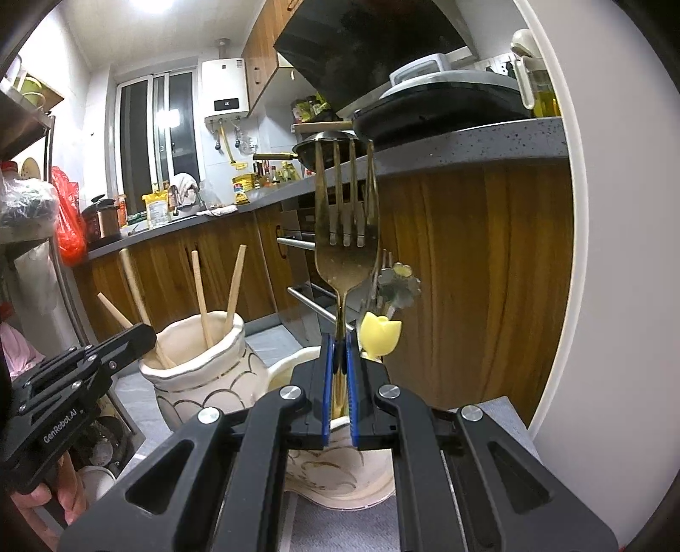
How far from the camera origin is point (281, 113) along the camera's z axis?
5.341ft

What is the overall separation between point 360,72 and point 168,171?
162.3 cm

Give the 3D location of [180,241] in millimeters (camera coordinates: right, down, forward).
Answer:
(-856, -204, 1246)

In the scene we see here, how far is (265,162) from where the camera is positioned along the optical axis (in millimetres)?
1704

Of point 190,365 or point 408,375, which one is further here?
point 408,375

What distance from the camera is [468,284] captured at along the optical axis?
360mm

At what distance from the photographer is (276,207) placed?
106.2 cm

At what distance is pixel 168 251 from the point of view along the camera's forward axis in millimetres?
1221

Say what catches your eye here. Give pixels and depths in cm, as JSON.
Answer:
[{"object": "smaller patterned cup", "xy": [340, 471], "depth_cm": 12.0}, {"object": "gold fork", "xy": [347, 238], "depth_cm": 11.2}]

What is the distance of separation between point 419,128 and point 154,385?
418 mm

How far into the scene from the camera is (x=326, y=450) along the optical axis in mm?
120

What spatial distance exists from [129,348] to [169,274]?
4.559ft

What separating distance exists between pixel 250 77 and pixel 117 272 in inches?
62.76

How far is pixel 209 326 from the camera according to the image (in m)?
0.184

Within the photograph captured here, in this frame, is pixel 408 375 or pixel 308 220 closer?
pixel 408 375

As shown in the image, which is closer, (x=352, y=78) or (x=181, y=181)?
(x=352, y=78)

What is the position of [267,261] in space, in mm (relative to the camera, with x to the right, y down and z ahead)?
(-409, -98, 1500)

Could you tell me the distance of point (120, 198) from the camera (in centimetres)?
141.9
